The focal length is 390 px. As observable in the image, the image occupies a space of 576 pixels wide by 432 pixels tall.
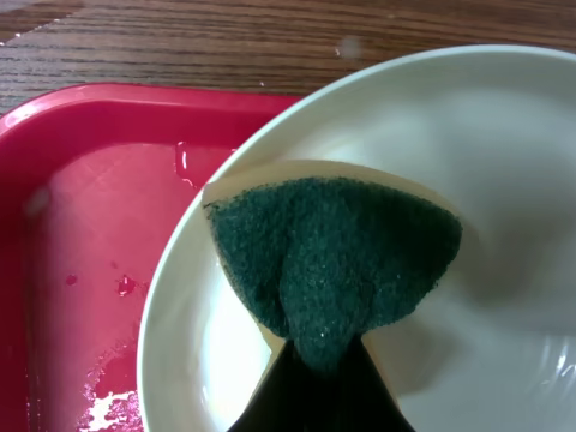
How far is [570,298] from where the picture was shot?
12.3 cm

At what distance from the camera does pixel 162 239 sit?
5.09 inches

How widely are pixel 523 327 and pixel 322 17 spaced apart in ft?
0.408

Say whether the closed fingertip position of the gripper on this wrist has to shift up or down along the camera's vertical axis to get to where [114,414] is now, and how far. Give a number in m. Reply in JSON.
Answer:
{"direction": "down", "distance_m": 0.034}

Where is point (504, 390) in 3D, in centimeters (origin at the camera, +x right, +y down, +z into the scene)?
(7.5, 6.1, 12.8)

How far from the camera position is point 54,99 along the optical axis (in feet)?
0.355

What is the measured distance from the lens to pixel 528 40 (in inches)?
5.07

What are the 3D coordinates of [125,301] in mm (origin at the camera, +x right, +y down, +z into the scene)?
(-52, 28, 132)

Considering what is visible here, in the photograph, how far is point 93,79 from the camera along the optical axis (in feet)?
0.411

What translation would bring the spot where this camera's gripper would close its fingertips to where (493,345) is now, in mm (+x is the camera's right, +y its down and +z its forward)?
(62, 11, 32)

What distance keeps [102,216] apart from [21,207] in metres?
0.023

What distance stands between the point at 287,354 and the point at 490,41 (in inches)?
4.83

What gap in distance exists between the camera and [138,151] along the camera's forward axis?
12.5 cm

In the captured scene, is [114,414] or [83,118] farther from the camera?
[114,414]

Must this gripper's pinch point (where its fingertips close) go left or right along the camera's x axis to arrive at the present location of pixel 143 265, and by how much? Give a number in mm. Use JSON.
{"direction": "left", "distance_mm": 55}

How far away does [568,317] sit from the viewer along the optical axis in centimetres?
12.4

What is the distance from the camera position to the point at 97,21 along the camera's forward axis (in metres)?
0.123

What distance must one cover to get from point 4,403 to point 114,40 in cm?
11.7

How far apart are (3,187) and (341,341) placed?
0.105 meters

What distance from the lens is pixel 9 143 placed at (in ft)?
0.364

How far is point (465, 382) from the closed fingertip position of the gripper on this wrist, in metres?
0.066

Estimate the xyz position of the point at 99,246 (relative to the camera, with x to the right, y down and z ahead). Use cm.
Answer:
(-5.9, 1.0, 12.9)
